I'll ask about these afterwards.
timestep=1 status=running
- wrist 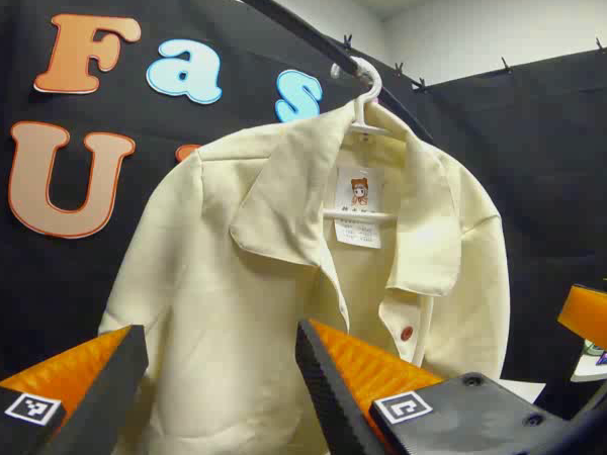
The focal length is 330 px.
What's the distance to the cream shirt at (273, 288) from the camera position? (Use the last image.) Along the camera's viewing axis, the cream shirt at (273, 288) is 288 mm out.
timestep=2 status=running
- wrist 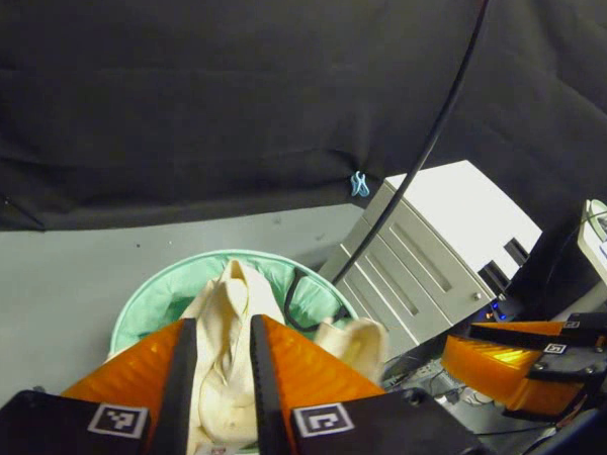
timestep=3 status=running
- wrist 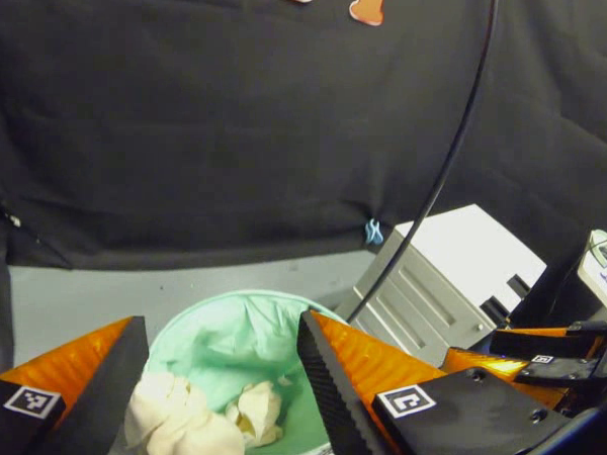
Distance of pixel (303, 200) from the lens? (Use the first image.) Pixel (303, 200) appears at a camera distance of 290 mm.
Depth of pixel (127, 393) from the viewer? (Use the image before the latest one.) In camera coordinates, pixel (127, 393) has a depth of 74 mm.
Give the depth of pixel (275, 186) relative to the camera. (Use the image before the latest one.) In camera coordinates, pixel (275, 186) has a depth of 1134 mm.
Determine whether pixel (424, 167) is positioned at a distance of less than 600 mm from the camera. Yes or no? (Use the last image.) No
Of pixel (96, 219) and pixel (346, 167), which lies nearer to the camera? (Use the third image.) Looking at pixel (96, 219) and pixel (346, 167), what sits nearer the lens is pixel (96, 219).
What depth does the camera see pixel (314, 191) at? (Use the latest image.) The distance from the camera to pixel (314, 191) is 1111 mm.
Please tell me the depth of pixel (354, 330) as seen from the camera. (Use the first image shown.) The camera's distance to pixel (354, 330) comes out to 299 mm.
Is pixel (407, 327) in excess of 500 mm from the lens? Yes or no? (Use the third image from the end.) No
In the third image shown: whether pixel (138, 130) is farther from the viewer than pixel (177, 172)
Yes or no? No
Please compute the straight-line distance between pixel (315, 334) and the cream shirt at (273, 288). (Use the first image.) The actual distance between pixel (315, 334) and the cream shirt at (273, 288) is close to 140 mm.
